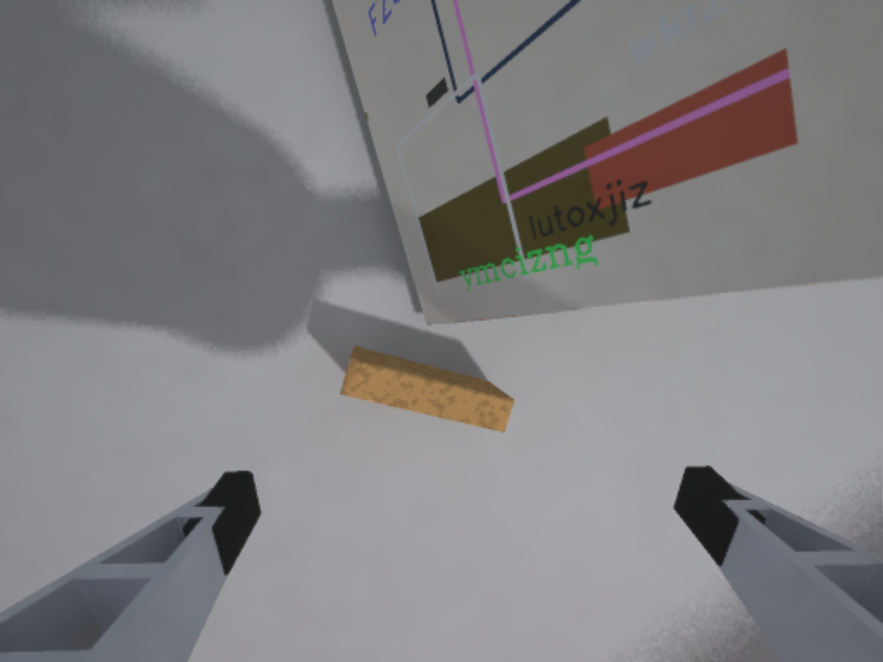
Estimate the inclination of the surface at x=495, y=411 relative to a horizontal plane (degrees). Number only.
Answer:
0
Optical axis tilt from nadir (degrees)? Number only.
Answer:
12
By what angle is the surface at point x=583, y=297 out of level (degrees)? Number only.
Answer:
62
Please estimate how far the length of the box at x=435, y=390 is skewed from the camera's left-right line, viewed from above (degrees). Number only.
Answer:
17
